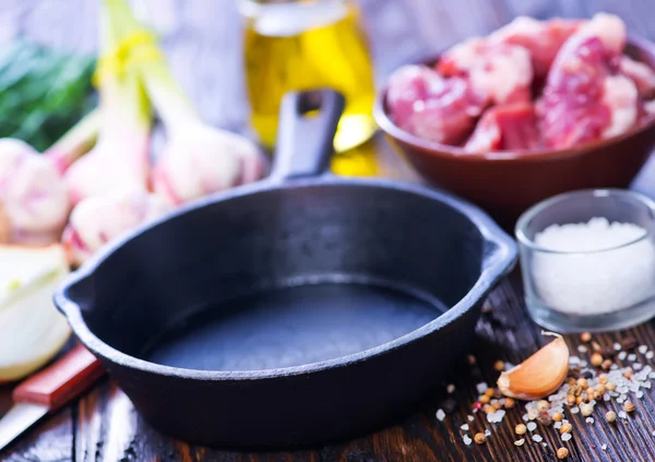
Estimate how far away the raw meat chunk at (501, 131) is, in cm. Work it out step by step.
Edge pixels: (463, 145), (538, 140)
Real size ≈ 3.2 cm
Size in pixels = √((538 - 463)² + (145 - 140)²) = 75 px
Focal length ≈ 1640 px
Distance = focal length · real size / size in pixels = 1640 · 3.2 / 75 = 70.0 cm
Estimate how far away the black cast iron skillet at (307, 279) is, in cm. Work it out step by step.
Edge pixels: (153, 427), (441, 191)
Real size ≈ 15.4 cm
Size in pixels = √((441 - 153)² + (427 - 191)²) = 372 px
Distance = focal length · real size / size in pixels = 1640 · 15.4 / 372 = 67.9 cm
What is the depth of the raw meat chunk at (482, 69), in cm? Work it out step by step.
Edge pixels: (438, 59), (531, 82)
Real size ≈ 4.1 cm
Size in pixels = √((531 - 438)² + (82 - 59)²) = 96 px
Distance = focal length · real size / size in pixels = 1640 · 4.1 / 96 = 70.0 cm
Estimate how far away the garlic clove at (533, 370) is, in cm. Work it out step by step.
Edge pixels: (503, 395), (562, 336)
Real size ≈ 3.1 cm
Size in pixels = √((562 - 503)² + (395 - 336)²) = 83 px
Distance = focal length · real size / size in pixels = 1640 · 3.1 / 83 = 61.3 cm
